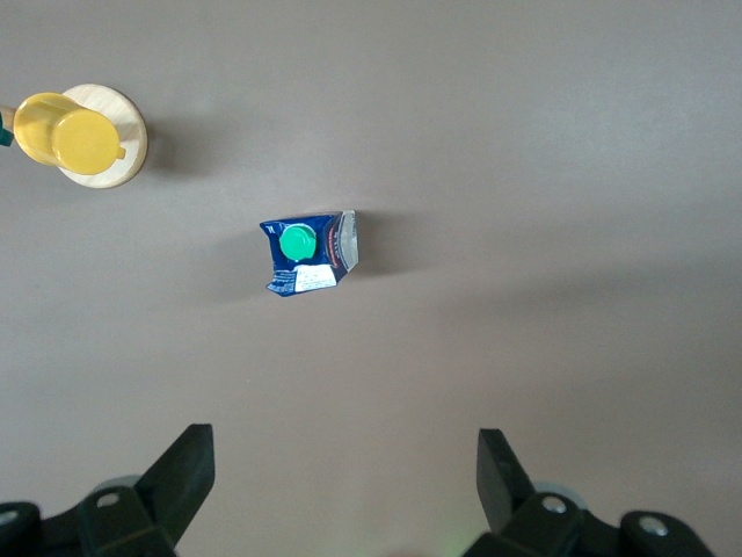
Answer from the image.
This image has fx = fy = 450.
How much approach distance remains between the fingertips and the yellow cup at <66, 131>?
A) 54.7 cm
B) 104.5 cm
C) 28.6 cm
C) 28.6 cm
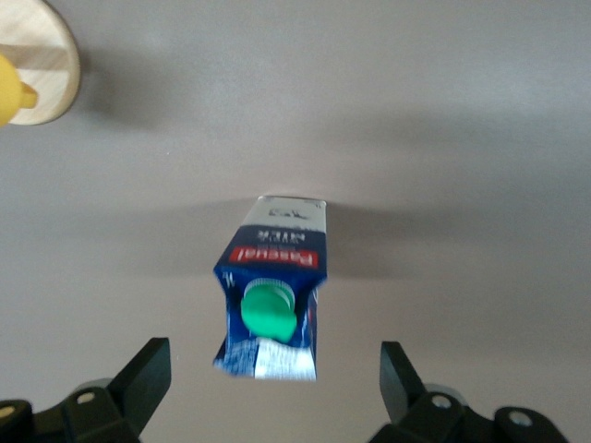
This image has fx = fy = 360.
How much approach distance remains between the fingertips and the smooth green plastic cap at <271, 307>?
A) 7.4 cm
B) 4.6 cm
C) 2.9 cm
B) 4.6 cm
